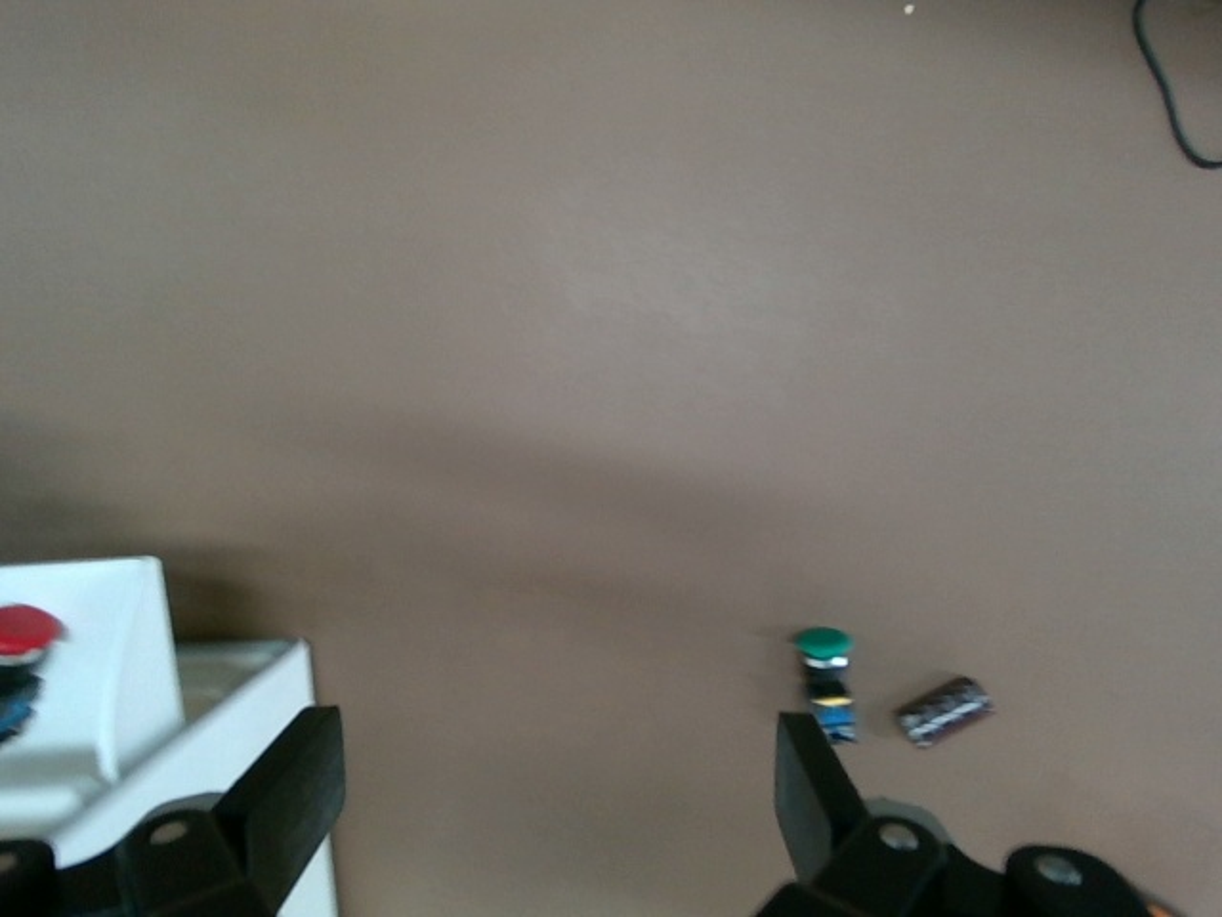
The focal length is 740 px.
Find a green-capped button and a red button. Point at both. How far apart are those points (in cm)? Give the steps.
Green-capped button: pixel (821, 640), depth ≈ 53.9 cm
Red button: pixel (27, 629), depth ≈ 42.4 cm
Gap across the image ≈ 49.3 cm
Depth gap = 53.9 - 42.4 = 11.5 cm
Straight-line distance = √(gap across the image² + depth gap²) = √(49.3² + 11.5²) = 50.6 cm
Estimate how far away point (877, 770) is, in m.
0.57
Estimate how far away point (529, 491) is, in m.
0.56
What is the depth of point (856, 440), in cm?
54.0
